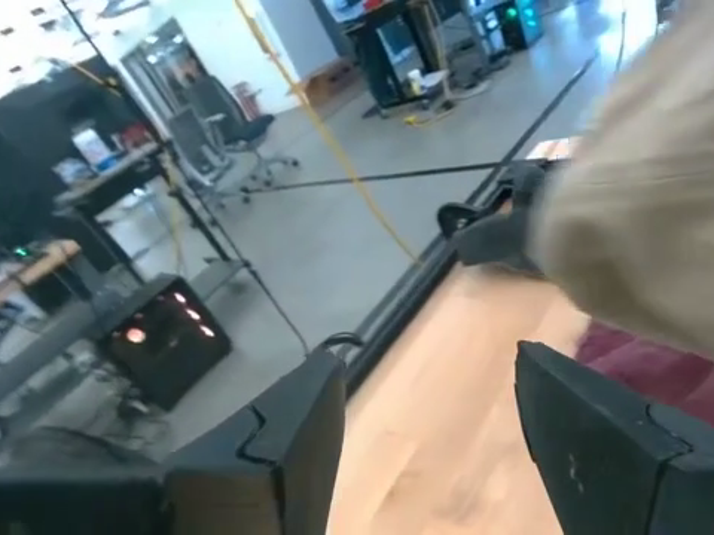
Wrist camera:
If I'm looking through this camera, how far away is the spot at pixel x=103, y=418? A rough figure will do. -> 2.6 m
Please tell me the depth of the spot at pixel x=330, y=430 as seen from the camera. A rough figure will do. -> 0.1 m
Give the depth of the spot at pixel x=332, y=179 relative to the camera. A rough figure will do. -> 4.2 m
